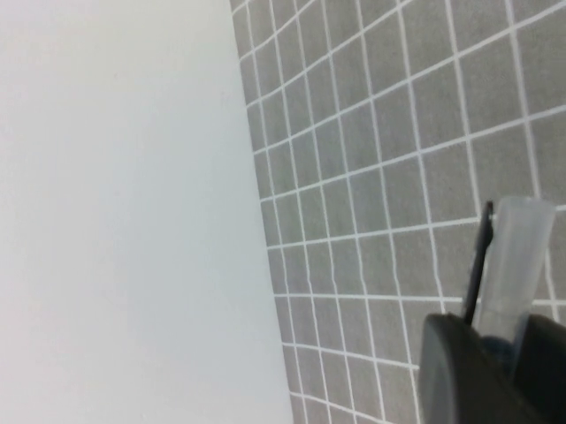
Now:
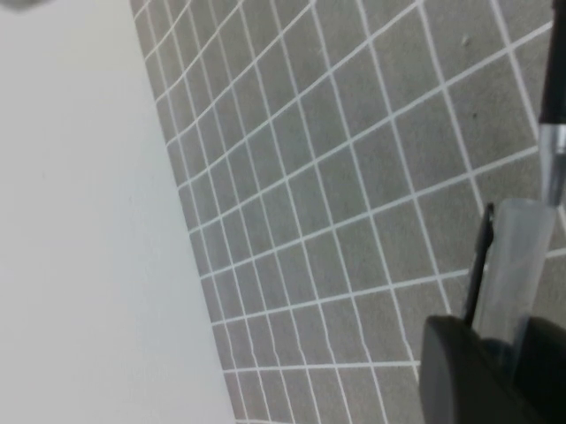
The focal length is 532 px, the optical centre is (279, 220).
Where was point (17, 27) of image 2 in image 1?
out of view
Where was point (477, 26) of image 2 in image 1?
out of view
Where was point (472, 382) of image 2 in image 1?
on the gripper
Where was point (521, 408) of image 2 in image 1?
on the gripper
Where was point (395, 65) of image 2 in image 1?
out of view
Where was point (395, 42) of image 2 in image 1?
out of view
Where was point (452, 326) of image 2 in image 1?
on the gripper
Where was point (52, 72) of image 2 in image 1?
out of view
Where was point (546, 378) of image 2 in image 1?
on the gripper
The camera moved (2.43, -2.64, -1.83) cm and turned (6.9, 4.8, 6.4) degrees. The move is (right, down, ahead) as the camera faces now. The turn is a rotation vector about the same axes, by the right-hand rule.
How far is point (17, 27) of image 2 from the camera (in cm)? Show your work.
In image 1: out of view, so can't triangulate
Depth: about 52.5 cm
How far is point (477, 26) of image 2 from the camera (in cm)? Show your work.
In image 1: out of view, so can't triangulate
Depth: about 26.7 cm
